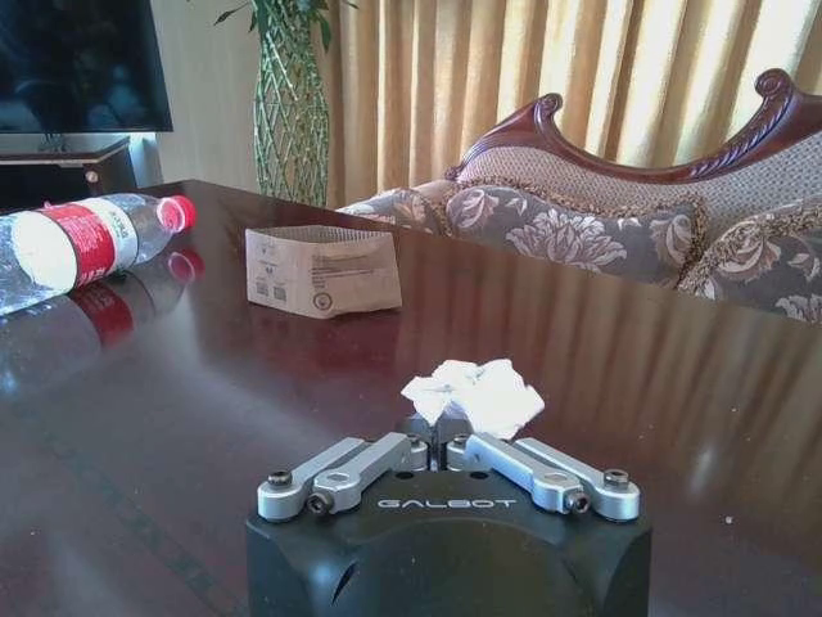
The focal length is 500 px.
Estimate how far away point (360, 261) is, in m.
0.339
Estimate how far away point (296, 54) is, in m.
1.864
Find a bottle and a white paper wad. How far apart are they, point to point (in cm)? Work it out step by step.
Bottle: pixel (64, 247), depth ≈ 35.5 cm
White paper wad: pixel (312, 270), depth ≈ 33.1 cm
Gap across the image ≈ 18.3 cm
Depth gap = 35.5 − 33.1 = 2.4 cm
Straight-line distance = √(gap across the image² + depth gap²) = √(18.3² + 2.4²) = 18.5 cm
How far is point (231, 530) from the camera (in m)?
0.193
